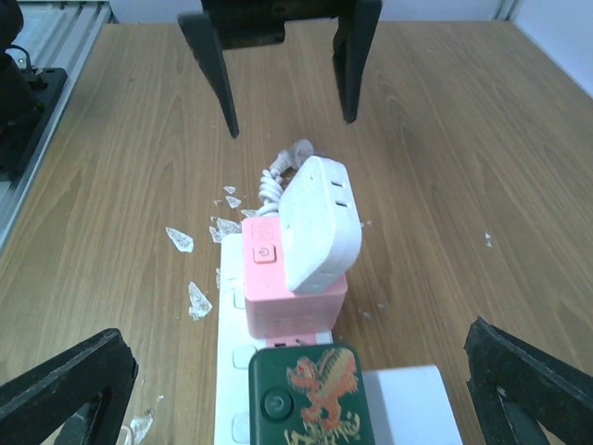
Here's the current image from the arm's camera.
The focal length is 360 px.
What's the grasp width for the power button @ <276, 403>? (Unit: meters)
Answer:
0.014
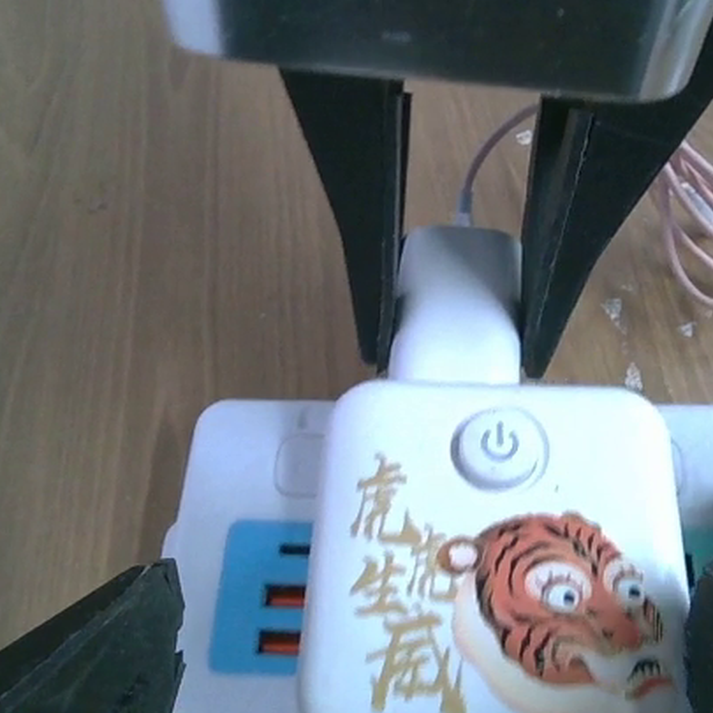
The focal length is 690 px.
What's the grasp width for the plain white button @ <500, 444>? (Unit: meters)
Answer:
0.014
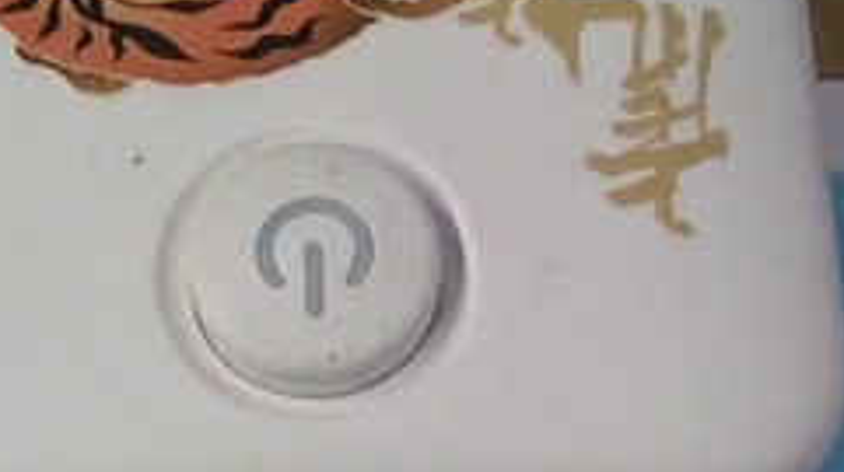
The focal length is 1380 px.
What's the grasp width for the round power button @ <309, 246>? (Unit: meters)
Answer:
0.012
